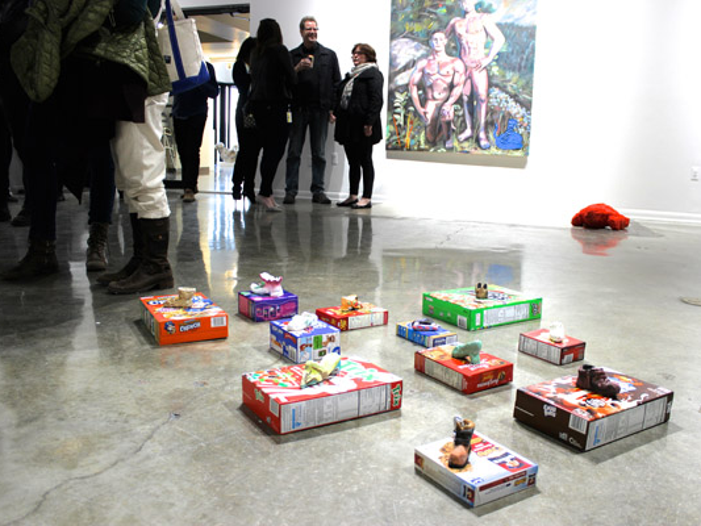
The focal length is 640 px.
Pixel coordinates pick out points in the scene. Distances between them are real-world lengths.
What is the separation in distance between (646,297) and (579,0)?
3.96 meters

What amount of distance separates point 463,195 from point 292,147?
1730 millimetres

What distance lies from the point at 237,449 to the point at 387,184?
5.40 m

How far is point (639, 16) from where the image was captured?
5453mm

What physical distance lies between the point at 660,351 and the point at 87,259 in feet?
7.58

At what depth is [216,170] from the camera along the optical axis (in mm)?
10364

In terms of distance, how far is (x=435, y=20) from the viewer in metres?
6.08

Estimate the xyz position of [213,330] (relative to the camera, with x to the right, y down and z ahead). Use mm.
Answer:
(-408, 202, 1918)

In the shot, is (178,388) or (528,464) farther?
(178,388)

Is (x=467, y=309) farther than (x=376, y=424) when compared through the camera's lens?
Yes

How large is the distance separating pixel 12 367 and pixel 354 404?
91 cm

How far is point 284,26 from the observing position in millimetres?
6602

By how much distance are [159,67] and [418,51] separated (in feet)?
14.2

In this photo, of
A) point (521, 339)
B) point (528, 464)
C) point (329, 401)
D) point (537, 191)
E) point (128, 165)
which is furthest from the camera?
point (537, 191)

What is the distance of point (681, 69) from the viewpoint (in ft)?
17.7

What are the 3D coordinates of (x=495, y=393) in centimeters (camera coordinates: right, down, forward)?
(36, 32, 157)

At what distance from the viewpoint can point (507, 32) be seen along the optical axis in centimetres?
584

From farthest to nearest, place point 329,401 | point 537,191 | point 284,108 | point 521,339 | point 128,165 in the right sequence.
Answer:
point 537,191
point 284,108
point 128,165
point 521,339
point 329,401

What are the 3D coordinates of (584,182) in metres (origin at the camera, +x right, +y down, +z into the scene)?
(2.15, -0.74, 5.80)

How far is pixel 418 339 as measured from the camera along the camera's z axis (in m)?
1.91

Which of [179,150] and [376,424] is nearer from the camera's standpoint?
[376,424]

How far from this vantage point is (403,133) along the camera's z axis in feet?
20.9

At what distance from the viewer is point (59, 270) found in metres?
2.80
